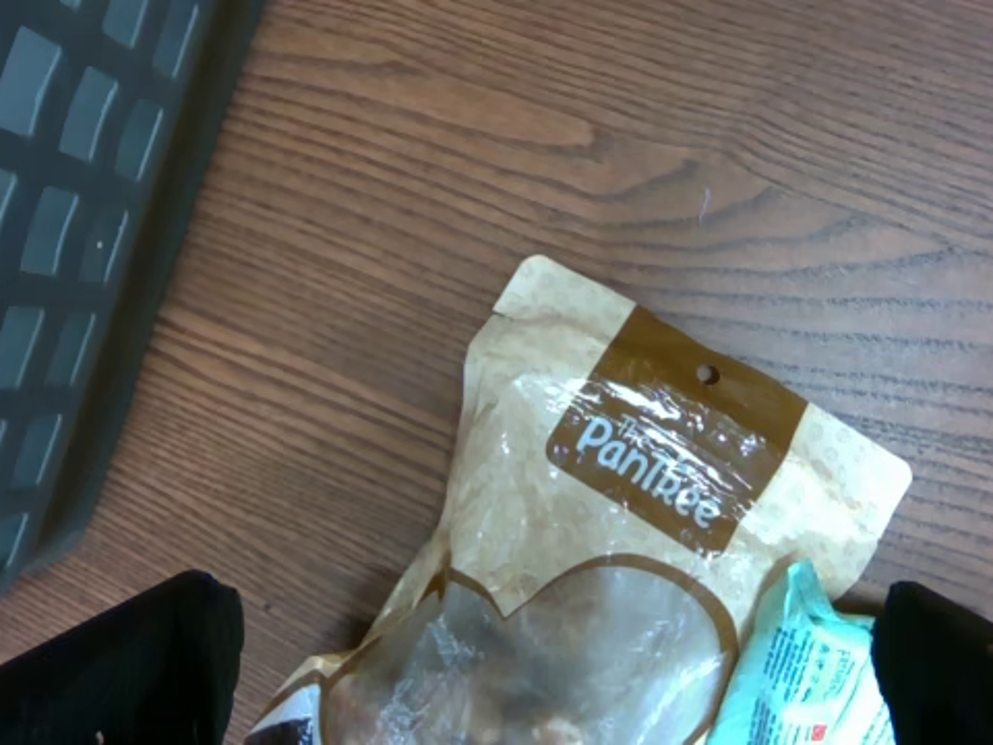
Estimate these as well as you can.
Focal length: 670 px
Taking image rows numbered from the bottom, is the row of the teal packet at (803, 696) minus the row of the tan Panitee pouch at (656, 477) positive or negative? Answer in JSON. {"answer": "negative"}
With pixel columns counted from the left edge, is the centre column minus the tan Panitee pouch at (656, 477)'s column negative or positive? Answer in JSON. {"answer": "negative"}
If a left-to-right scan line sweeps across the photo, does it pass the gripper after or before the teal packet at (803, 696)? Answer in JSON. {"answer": "before"}
